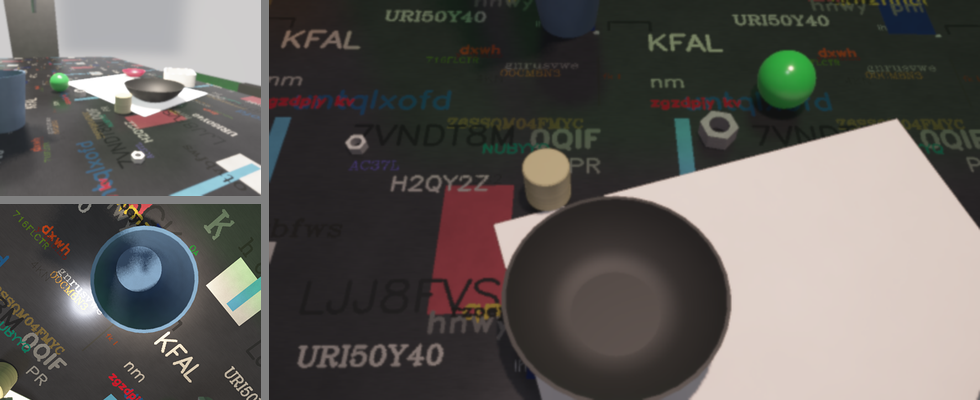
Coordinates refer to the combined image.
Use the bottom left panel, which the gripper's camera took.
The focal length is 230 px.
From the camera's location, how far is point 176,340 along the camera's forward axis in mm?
310

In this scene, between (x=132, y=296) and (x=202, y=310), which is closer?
(x=132, y=296)

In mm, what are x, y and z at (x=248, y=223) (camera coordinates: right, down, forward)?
(140, -93, 275)

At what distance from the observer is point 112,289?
242 mm

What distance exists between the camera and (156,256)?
0.915ft

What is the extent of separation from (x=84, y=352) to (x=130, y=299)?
4.29 inches

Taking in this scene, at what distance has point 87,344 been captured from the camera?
31.1 centimetres

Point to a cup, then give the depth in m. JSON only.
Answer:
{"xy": [144, 279], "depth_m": 0.286}

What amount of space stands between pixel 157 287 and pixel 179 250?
84 millimetres

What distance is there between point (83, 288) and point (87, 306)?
0.024 meters

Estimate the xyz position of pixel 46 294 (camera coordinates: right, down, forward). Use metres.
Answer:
(-0.108, -0.010, 0.293)

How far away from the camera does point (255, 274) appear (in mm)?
290

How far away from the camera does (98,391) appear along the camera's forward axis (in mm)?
329

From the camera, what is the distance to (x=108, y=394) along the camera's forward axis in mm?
330

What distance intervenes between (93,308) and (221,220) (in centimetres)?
18.9

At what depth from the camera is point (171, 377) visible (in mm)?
324
